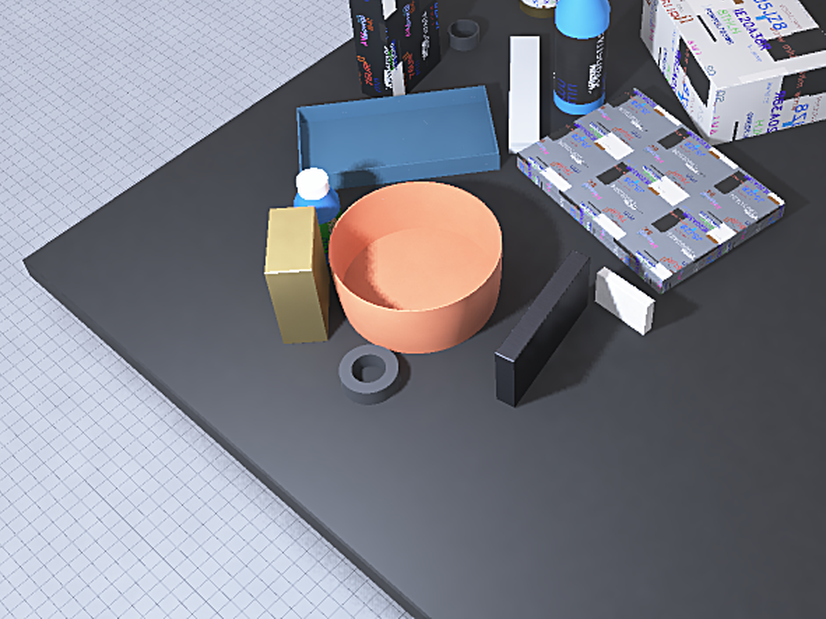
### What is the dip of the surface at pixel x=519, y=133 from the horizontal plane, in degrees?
approximately 0 deg

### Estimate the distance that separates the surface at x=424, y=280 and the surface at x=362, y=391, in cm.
approximately 14.9 centimetres

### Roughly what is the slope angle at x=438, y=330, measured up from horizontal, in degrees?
approximately 86 deg

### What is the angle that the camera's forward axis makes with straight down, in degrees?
approximately 39 deg

